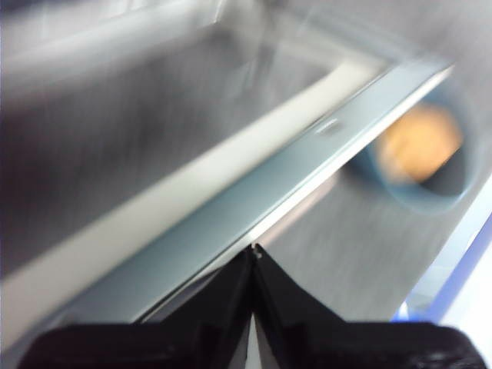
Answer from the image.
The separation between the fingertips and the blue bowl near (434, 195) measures 24.0 cm.
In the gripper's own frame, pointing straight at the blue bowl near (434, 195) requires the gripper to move down.
